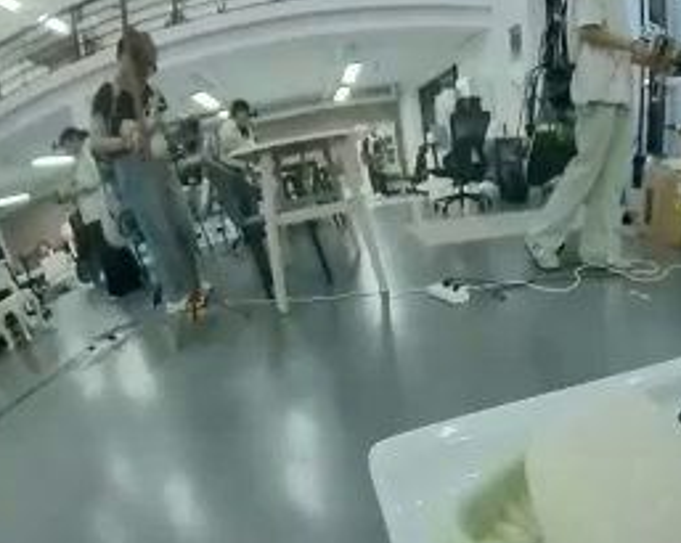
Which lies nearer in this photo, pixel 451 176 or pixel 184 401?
pixel 184 401

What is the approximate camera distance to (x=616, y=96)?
1543mm

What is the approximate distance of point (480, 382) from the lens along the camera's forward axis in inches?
41.88

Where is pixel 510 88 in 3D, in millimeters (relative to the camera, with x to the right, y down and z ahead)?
(1981, -2470, 5008)

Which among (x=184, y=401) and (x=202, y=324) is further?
(x=202, y=324)

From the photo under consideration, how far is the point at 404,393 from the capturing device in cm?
110.6

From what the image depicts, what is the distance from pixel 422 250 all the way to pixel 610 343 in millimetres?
1677

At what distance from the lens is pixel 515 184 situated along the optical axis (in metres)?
4.810

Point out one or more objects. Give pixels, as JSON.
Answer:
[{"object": "soap", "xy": [637, 520]}]

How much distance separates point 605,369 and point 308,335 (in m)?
1.147

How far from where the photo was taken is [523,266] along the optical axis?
2062mm

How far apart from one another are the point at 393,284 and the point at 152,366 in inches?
47.29

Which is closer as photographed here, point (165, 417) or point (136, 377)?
point (165, 417)

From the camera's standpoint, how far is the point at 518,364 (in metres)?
1.114

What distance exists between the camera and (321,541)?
0.669 m

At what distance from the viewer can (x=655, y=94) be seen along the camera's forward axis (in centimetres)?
298.2

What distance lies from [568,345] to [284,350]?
1048 mm

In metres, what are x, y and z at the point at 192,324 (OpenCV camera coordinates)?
(-0.795, 0.250, 2.237)
